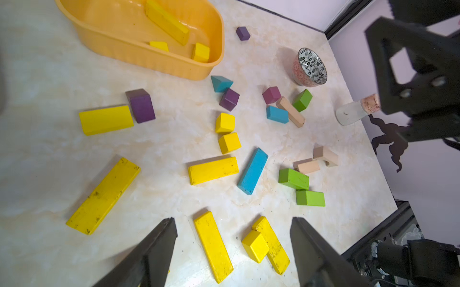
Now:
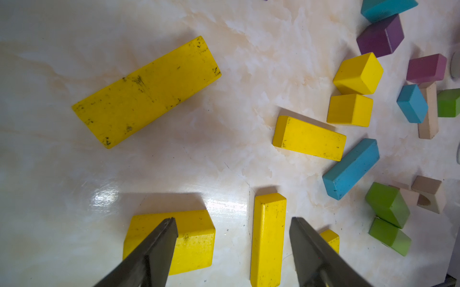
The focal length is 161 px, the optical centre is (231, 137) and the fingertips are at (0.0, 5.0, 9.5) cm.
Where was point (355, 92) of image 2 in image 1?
[227, 132]
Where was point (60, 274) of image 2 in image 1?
out of view
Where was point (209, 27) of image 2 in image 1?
[128, 148]
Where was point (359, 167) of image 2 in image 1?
[255, 168]
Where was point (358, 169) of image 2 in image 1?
[256, 169]
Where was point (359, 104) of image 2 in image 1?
[227, 139]
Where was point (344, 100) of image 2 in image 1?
[222, 140]
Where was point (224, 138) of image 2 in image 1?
[157, 197]
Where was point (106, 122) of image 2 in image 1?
[85, 222]
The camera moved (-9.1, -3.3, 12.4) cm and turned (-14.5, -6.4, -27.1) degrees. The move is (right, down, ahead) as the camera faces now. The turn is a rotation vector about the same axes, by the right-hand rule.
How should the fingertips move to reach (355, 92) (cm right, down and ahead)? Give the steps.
In image 1: (227, 132)
Lens distortion: small
With the camera's turn undone = (227, 132) rotated by (14.5, 6.4, 27.1) degrees = (257, 94)
Disparity in x = 257 - 355 = -98 px
Pixels from centre = 257 - 231 = 26 px
Depth = (focal length * move right - pixels from centre * move ahead) / disparity = (161 * (-9.1) - 26 * 12.4) / (-98) = (-1465.1 - 322.4) / (-98) = -1787.5 / (-98) = 18.2 cm
Right of the camera ~ 14.0 cm
Down from the camera ~ -4.8 cm
From the fingertips = (right, down, depth) - fingertips = (14.0, -4.8, 18.2) - (0.0, 5.0, 9.5) = (14.0, -9.8, 8.7) cm
If I closed now, would that point be between the fingertips? no
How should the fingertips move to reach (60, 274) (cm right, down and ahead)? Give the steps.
In image 1: out of view, so can't triangulate
Depth ~ 10.8 cm
Right of the camera ~ -11.6 cm
Down from the camera ~ 8.7 cm
From the fingertips = (right, down, depth) - fingertips = (-11.6, 8.7, 10.8) - (0.0, 5.0, 9.5) = (-11.6, 3.7, 1.3) cm
If I closed now, would that point be between the fingertips? no
